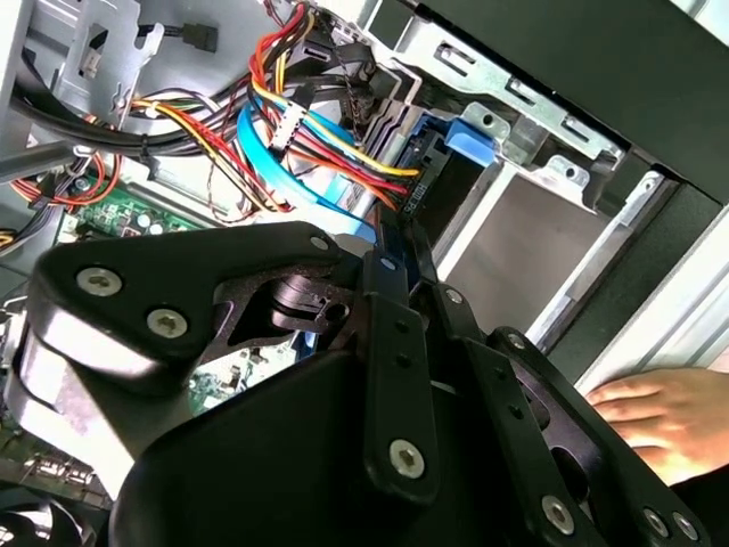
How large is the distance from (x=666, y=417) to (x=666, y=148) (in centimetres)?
30.9

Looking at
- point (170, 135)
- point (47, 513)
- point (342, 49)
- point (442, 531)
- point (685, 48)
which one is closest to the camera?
point (442, 531)

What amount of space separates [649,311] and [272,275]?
1.229 ft

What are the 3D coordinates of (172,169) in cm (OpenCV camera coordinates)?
(-12.5, -6.7, 29.4)

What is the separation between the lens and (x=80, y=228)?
28.5 centimetres

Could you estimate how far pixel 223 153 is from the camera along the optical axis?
0.739ft

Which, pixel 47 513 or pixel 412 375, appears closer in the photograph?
pixel 412 375

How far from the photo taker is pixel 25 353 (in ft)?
0.242

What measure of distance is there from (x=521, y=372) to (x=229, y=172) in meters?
0.172

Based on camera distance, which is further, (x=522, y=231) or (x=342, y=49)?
(x=522, y=231)

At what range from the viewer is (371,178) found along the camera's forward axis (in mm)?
155

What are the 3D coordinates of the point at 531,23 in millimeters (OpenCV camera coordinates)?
(47, -69, 125)

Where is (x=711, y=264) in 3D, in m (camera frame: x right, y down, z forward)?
(0.278, -0.005, 0.356)

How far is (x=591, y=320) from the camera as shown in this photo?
6.41 inches

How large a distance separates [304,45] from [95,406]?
0.188m

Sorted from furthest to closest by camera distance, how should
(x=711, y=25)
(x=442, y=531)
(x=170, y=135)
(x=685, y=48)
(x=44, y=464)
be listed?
(x=44, y=464), (x=711, y=25), (x=170, y=135), (x=685, y=48), (x=442, y=531)

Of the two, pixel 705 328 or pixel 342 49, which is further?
pixel 705 328

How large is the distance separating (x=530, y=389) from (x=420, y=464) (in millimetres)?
57

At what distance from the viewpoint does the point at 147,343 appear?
66mm

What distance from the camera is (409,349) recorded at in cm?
8.9

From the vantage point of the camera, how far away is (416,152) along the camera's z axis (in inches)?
6.36

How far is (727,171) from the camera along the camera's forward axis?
0.144 m
